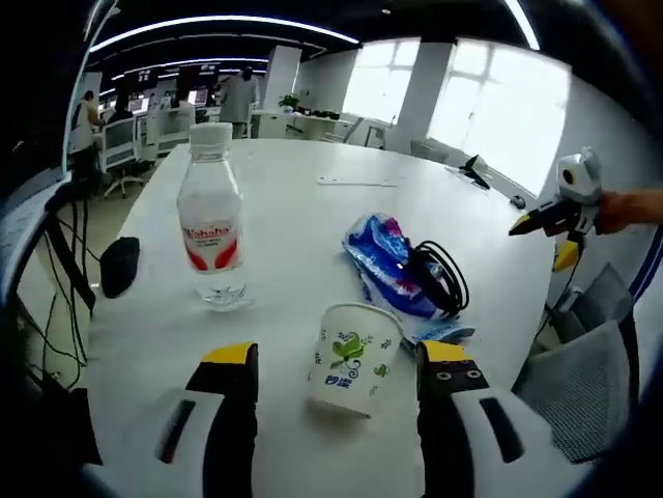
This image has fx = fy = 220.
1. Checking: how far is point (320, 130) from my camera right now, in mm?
Maybe 3227 mm.
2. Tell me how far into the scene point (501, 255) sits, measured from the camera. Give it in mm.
The depth is 464 mm.
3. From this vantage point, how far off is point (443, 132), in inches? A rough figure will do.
96 in, roughly.
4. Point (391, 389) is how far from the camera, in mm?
Estimated at 173 mm.
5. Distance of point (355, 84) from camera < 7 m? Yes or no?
Yes.
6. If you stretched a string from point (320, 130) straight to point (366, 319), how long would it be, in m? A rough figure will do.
roughly 3.68 m
